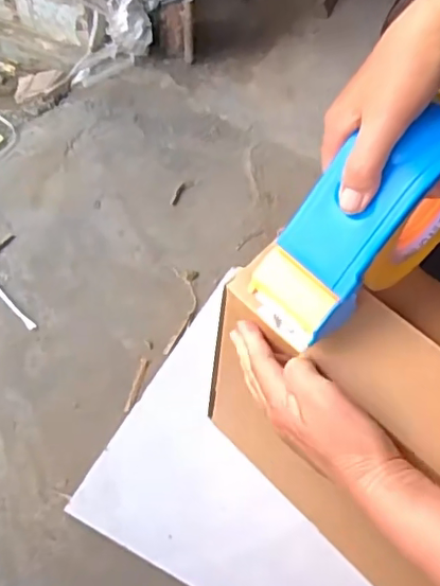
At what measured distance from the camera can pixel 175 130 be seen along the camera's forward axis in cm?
90.9

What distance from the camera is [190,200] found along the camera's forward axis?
82.2 cm

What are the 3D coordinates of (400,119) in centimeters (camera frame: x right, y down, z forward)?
(10.0, -9.5, 33.0)

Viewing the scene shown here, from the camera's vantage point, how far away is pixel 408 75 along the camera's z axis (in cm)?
32.6

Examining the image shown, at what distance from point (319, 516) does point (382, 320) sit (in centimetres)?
24.5

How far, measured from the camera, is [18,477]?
58.6 cm

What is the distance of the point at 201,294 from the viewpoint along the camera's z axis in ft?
2.389

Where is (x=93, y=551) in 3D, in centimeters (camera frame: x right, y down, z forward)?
(-11.9, 24.4, 54.8)

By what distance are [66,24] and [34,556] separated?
0.803 metres

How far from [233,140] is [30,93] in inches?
12.78

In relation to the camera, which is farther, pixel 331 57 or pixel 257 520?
pixel 331 57

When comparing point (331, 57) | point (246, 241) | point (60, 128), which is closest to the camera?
point (246, 241)

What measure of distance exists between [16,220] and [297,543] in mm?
530

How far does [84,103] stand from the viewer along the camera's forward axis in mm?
915

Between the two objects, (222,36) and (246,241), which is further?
(222,36)

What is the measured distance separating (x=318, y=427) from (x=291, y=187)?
0.544 meters

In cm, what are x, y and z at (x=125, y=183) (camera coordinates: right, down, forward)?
(-13.3, -15.2, 83.9)

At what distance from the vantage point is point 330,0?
42.71 inches

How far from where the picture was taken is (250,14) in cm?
107.4

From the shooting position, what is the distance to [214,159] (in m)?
0.873

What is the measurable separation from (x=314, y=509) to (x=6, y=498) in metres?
0.298

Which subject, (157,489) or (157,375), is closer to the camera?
(157,489)

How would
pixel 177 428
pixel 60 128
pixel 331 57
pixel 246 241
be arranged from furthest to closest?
pixel 331 57 → pixel 60 128 → pixel 246 241 → pixel 177 428
